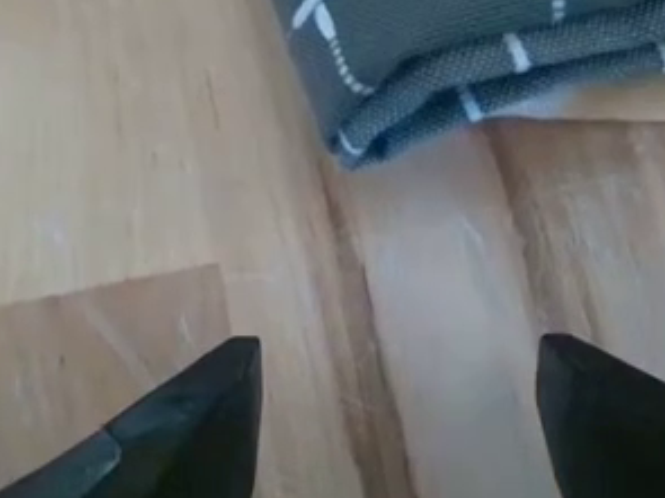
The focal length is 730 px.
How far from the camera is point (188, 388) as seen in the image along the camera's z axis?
0.282 ft

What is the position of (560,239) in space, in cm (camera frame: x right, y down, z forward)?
(4.1, -0.2, 13.2)

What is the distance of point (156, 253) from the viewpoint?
132 mm

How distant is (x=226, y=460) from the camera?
0.275 ft

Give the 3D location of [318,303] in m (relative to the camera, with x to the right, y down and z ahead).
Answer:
(-0.002, 0.010, 0.130)

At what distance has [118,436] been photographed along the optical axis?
73mm

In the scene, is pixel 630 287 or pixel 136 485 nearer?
pixel 136 485

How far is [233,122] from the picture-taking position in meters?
0.138

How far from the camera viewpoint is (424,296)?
0.130 meters

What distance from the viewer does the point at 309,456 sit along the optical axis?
0.404 feet

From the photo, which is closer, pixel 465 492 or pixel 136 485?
pixel 136 485

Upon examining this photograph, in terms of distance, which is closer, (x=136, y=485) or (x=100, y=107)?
(x=136, y=485)

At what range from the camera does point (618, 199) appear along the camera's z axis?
0.134 m

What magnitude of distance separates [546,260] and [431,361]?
0.091 feet

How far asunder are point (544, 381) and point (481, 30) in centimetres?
5.2

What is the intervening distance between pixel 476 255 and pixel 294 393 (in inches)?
1.59

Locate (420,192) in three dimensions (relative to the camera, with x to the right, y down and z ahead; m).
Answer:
(0.016, -0.010, 0.135)

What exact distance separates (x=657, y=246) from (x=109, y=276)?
0.323 feet

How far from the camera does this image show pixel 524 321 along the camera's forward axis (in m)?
0.129

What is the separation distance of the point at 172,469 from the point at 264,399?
2.34 inches

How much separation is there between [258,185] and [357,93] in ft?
0.109
